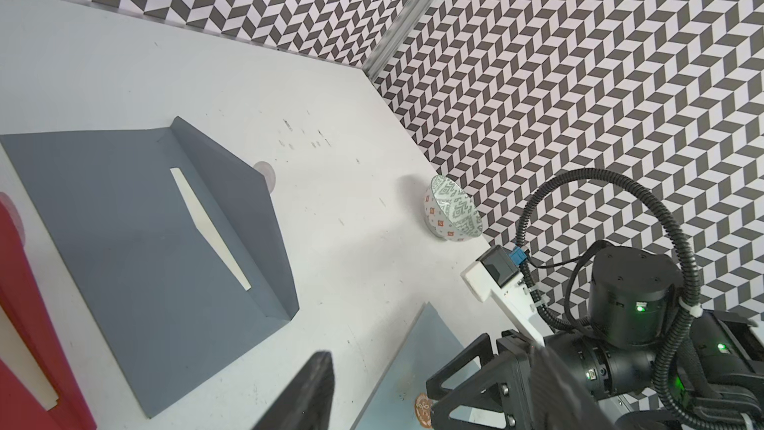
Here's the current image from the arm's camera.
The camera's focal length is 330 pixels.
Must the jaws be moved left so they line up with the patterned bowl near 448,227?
no

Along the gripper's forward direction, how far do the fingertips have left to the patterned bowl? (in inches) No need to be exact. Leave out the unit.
14

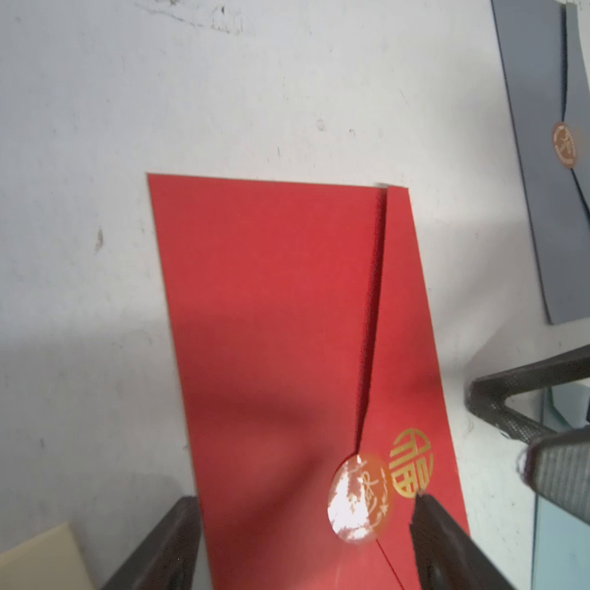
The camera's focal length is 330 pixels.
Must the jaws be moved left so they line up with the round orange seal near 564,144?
no

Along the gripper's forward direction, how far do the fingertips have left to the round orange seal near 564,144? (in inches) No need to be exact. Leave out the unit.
8

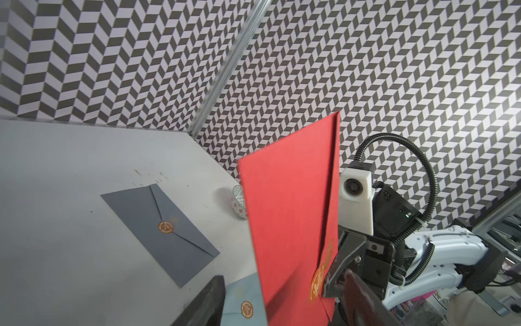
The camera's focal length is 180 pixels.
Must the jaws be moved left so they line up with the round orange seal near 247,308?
yes

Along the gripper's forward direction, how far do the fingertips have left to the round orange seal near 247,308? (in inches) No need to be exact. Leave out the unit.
6

